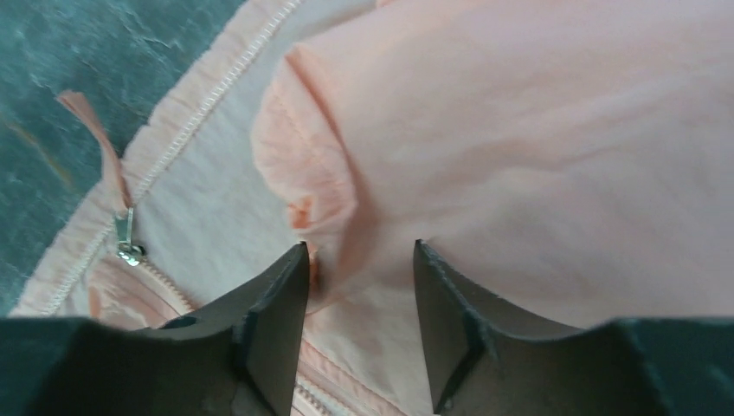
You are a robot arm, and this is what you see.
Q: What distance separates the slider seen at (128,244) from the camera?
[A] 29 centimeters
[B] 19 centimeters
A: B
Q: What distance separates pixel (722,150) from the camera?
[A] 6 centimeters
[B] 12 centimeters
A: B
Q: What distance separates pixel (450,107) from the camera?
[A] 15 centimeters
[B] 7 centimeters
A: A
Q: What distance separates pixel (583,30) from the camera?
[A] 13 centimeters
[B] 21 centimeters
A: A
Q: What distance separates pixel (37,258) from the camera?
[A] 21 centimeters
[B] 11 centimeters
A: A
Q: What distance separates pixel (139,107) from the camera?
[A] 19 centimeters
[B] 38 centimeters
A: A
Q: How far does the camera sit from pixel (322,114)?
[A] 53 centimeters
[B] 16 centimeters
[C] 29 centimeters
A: B
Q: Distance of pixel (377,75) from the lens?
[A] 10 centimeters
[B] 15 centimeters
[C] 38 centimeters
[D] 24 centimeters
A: B
